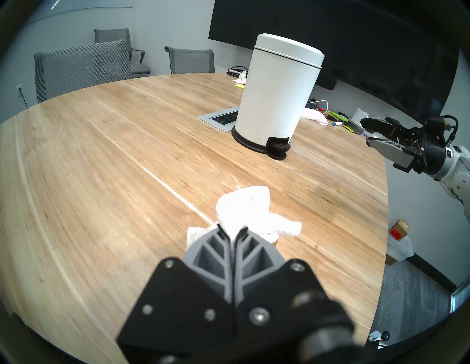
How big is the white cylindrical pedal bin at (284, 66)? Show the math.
Physical span ≈ 26.3 cm
Edges: (254, 150), (293, 40)
Span in pixels = sqrt((293 - 254)^2 + (150 - 40)^2) = 117 px
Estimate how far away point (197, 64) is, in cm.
115.2
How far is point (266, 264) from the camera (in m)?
0.089
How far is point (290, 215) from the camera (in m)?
0.334
